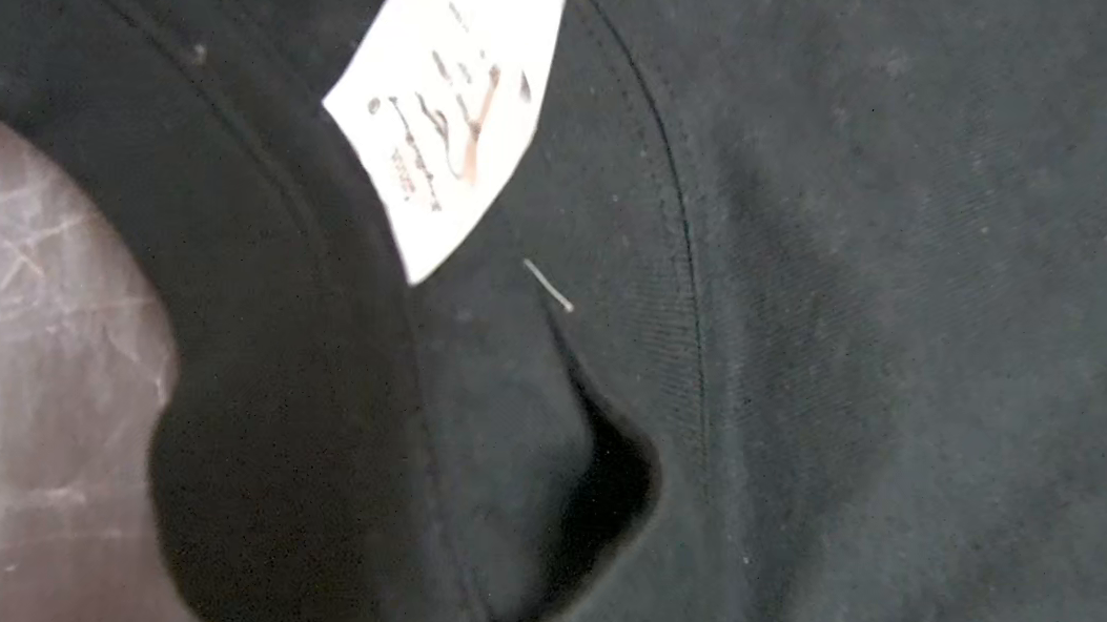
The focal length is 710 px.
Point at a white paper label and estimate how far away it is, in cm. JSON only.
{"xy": [431, 104], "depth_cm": 10.0}
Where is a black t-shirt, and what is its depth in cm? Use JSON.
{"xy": [1083, 201], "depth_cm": 11.0}
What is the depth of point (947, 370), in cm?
10.4
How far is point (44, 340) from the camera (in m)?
0.11
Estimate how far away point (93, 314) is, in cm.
11.2
